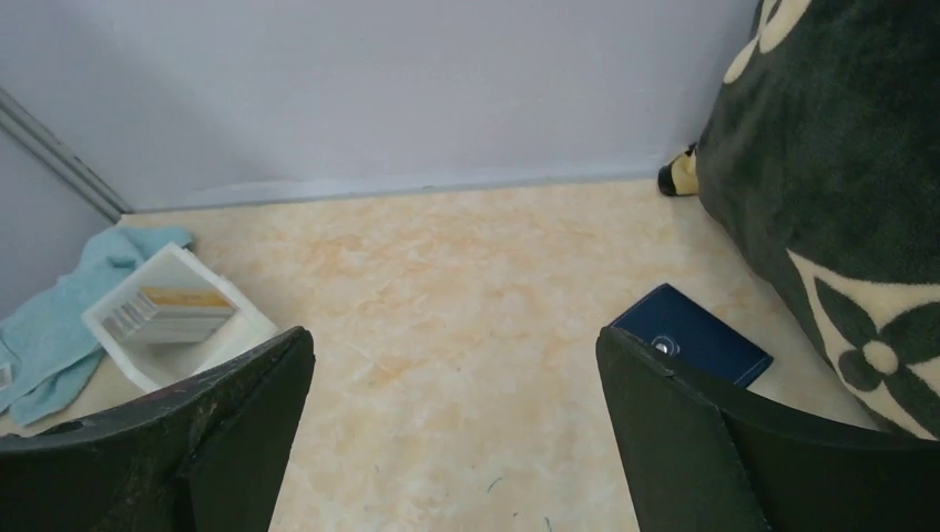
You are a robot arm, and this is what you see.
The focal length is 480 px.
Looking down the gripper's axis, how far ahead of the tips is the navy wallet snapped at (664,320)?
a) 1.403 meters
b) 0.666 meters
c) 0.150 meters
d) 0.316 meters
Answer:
c
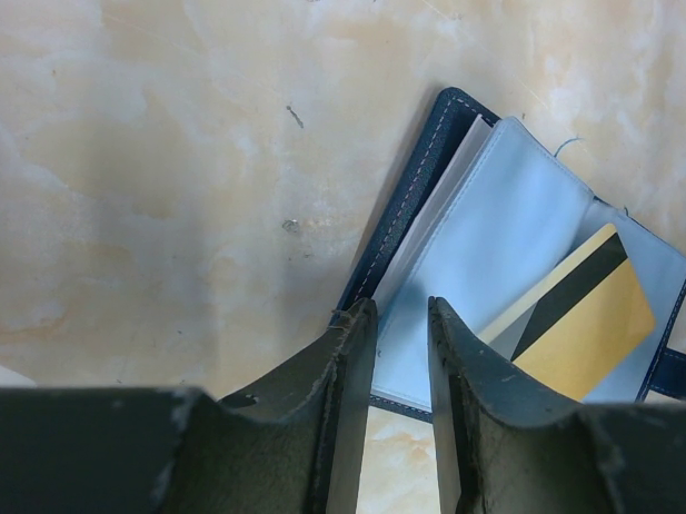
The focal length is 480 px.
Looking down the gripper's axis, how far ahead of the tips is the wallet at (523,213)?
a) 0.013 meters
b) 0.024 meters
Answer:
b
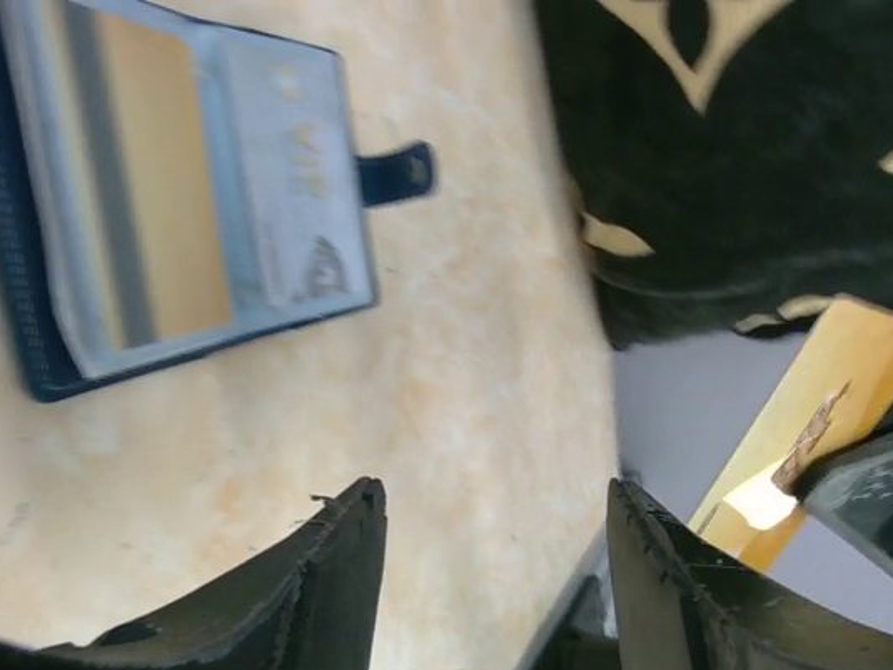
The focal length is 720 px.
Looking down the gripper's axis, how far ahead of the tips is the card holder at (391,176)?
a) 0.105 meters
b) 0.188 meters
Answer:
b
